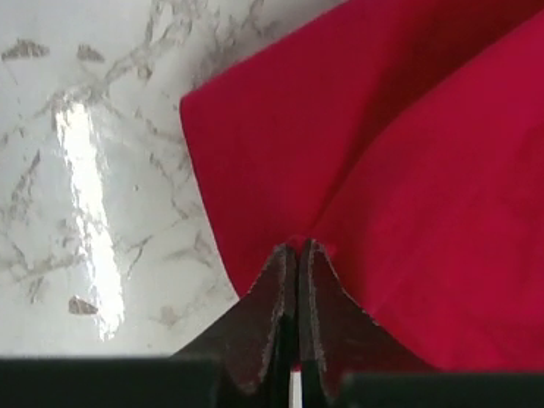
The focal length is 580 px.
camera distance: the spot at pixel x=160, y=352 less than the spot at pixel x=266, y=175?
A: Yes
B: No

B: No

Depth to the spot at pixel x=349, y=241, please.
A: 0.121 meters
B: 0.276 meters
C: 0.183 meters

C: 0.183 meters

Give an estimate of the distance between the spot at pixel x=421, y=333 and the spot at pixel x=160, y=352.
A: 0.165 meters
B: 0.100 meters

B: 0.100 meters

how far away is the spot at pixel x=270, y=220 from the camera in this shot
A: 0.189 meters
B: 0.111 meters

A: 0.189 meters

How far apart are the spot at pixel x=266, y=175 and the spot at pixel x=349, y=241 in real space, point to point?
A: 0.116 meters
B: 0.035 meters
C: 0.063 meters
D: 0.212 meters

B: 0.035 meters

